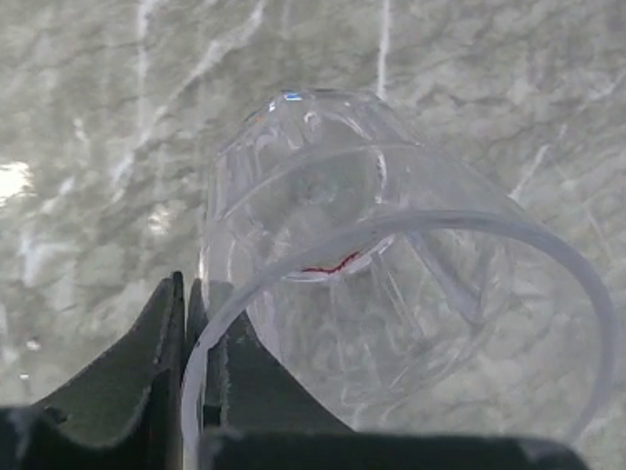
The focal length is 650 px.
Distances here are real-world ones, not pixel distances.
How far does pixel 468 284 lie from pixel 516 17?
0.13m

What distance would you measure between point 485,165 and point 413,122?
0.132 ft

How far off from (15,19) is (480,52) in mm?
204

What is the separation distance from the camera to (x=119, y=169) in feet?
0.86

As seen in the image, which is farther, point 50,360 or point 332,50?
point 332,50

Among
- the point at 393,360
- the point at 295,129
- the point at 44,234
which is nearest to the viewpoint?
the point at 44,234

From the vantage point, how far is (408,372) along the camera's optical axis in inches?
11.87

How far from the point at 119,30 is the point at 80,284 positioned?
0.346ft

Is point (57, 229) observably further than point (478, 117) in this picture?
No

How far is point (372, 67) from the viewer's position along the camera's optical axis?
293mm

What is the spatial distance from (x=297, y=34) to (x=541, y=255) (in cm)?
15.6

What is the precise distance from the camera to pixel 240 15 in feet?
0.90

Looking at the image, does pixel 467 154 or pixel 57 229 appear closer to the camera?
pixel 57 229

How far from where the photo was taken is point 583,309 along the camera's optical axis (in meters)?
0.33

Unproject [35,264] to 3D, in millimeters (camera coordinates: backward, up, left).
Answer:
(-253, -12, 112)

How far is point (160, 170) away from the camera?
267mm

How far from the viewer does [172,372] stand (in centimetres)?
9.3

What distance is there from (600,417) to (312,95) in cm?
20.8

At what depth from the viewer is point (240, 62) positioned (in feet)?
0.90

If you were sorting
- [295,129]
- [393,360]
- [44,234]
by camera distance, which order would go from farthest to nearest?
1. [393,360]
2. [295,129]
3. [44,234]

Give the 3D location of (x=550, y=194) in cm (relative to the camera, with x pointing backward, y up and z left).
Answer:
(-32.1, 1.9, -11.0)

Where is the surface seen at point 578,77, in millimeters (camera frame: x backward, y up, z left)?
(-323, 75, -125)

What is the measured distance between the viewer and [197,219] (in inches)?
10.71
